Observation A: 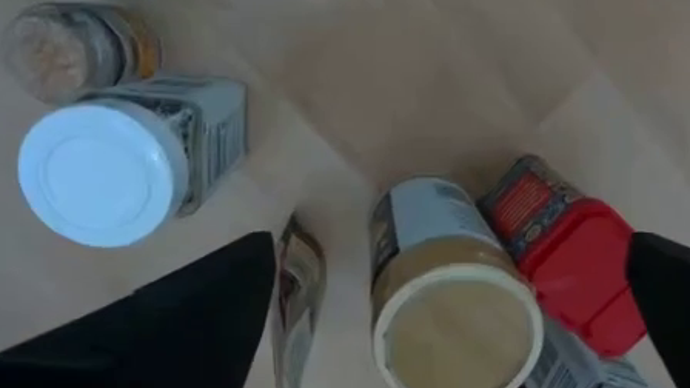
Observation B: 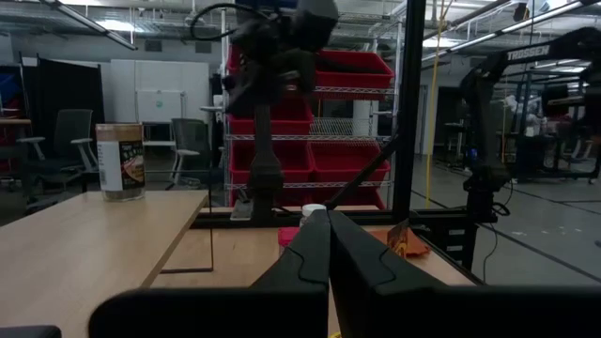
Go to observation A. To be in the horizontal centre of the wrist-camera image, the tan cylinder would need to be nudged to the left.
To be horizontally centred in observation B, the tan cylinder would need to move right.
